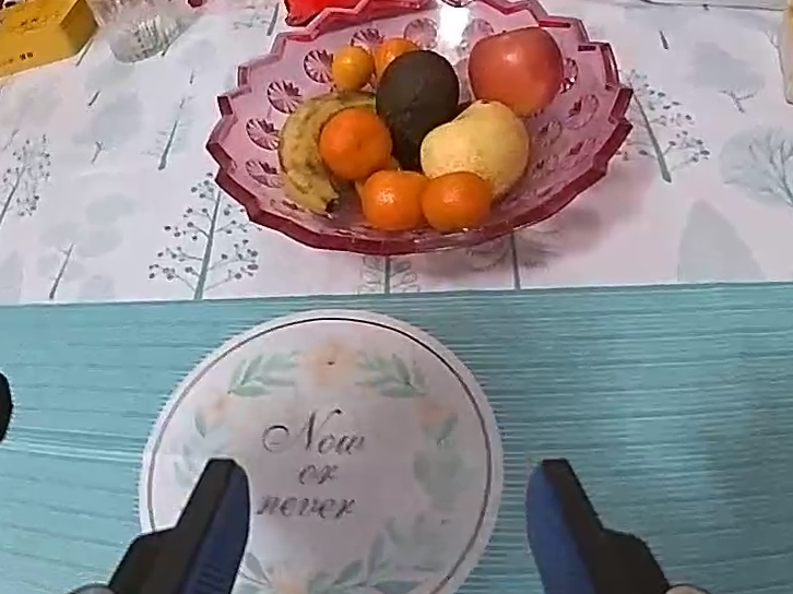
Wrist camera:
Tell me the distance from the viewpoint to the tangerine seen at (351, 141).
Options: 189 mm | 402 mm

402 mm

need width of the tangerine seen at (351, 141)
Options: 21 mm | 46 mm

46 mm

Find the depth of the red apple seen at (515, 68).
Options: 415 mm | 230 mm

415 mm

